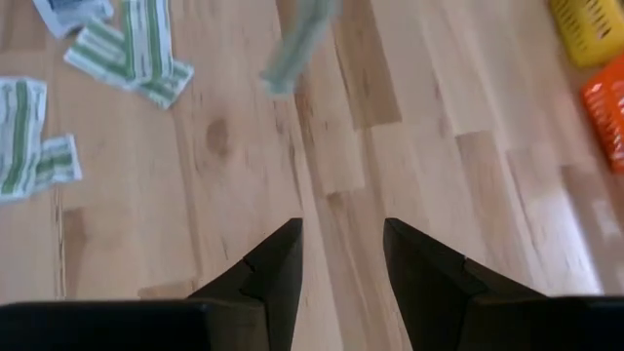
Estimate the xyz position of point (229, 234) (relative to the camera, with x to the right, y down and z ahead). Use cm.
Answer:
(-6.3, 4.3, 23.3)

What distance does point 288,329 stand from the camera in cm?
8.0

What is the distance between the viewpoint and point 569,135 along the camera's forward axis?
0.294 metres

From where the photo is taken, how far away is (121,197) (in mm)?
228

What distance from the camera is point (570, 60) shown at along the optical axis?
311mm

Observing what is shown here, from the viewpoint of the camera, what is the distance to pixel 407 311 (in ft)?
0.283

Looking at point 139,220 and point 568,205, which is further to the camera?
point 568,205

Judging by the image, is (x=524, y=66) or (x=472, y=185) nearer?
(x=472, y=185)

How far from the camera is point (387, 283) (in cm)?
24.2

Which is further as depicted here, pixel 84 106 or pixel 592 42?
pixel 592 42

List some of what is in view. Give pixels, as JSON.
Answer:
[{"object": "held packet", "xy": [297, 44]}]

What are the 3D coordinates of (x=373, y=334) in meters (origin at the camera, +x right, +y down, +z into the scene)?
(0.043, 0.117, 0.233)

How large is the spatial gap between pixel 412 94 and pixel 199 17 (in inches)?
7.67

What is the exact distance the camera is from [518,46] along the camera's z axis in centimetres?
30.8

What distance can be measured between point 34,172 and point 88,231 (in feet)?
0.188

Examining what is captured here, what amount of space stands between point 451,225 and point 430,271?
0.208 metres

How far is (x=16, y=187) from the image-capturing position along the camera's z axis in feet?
0.712

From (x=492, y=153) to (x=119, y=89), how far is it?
0.314 meters
